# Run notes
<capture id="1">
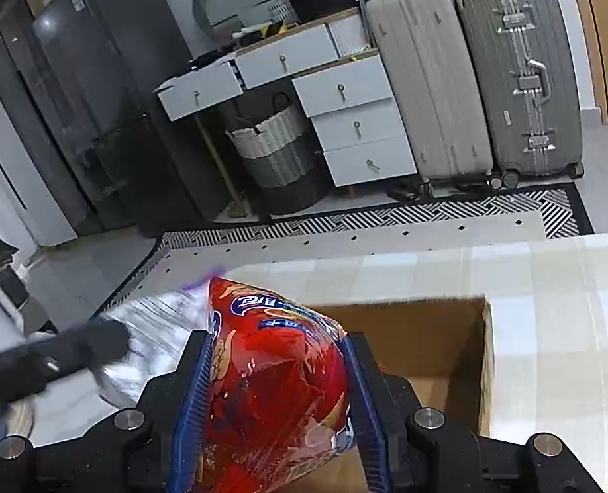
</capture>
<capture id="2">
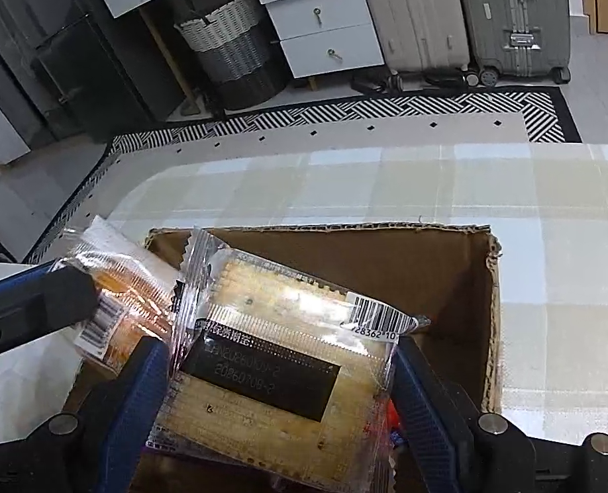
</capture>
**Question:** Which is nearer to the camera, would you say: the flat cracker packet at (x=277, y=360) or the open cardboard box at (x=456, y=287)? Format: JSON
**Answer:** {"answer": "flat cracker packet"}

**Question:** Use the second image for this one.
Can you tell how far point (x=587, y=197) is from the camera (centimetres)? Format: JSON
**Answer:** {"answer_cm": 28.1}

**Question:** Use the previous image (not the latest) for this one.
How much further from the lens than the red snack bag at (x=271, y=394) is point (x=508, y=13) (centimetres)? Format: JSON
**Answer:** {"answer_cm": 98.1}

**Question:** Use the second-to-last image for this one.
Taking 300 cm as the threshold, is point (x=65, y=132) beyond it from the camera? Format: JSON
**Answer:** {"answer": false}

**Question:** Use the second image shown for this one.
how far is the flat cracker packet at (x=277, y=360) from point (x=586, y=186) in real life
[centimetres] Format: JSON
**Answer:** {"answer_cm": 31.8}

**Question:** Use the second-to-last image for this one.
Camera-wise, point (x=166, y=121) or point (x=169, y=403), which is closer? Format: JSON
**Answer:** {"answer": "point (x=169, y=403)"}

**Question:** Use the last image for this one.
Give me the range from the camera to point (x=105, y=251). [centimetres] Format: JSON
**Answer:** {"answer_cm": 18.1}

